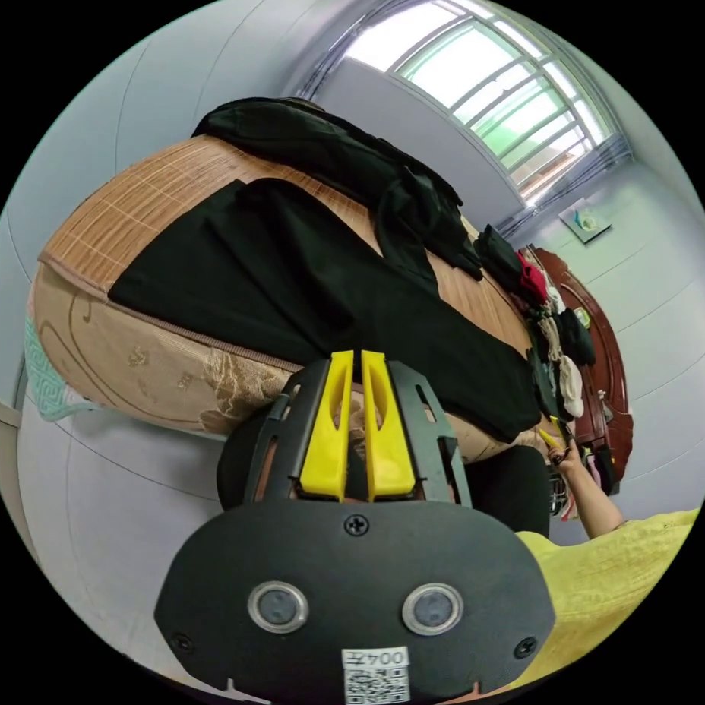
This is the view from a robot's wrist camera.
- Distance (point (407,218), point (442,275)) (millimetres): 209
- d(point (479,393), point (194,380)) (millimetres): 526
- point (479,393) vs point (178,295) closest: point (178,295)
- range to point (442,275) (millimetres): 626
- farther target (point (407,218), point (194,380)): point (407,218)
